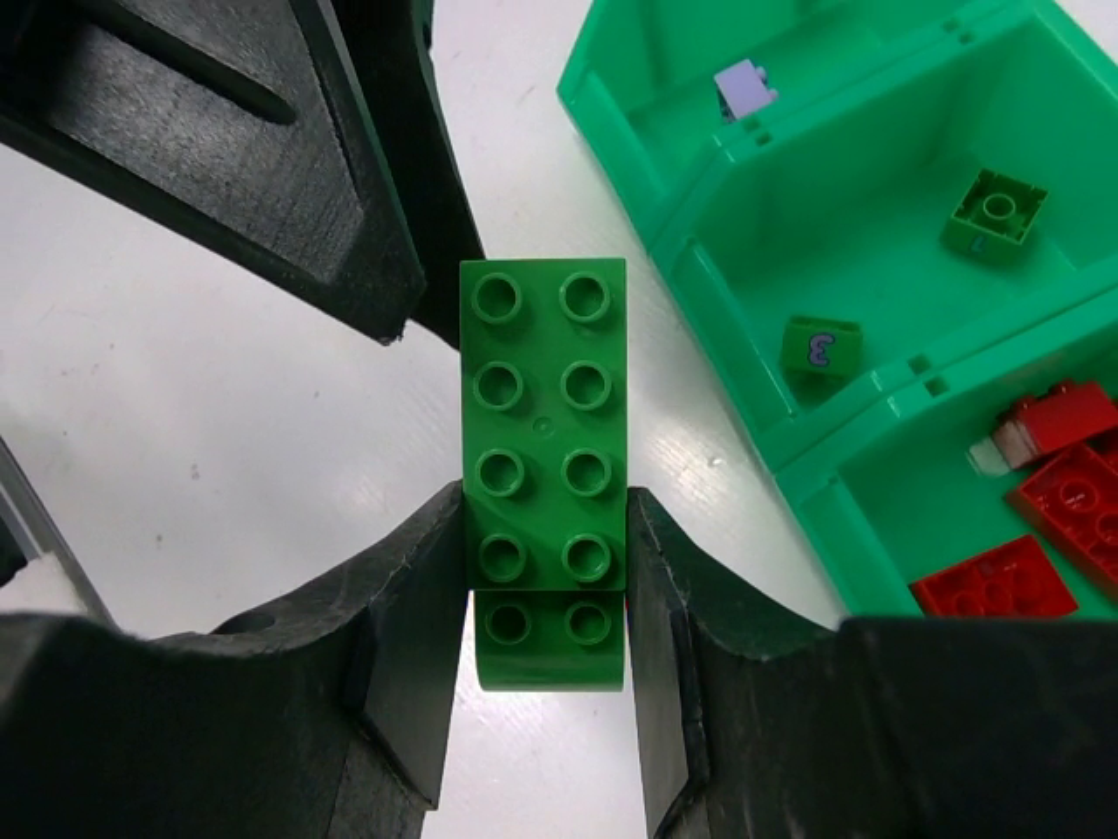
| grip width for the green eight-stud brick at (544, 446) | 32 mm. |
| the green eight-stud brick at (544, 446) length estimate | 85 mm. |
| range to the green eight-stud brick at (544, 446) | 133 mm. |
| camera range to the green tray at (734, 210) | 298 mm. |
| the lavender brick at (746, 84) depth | 336 mm. |
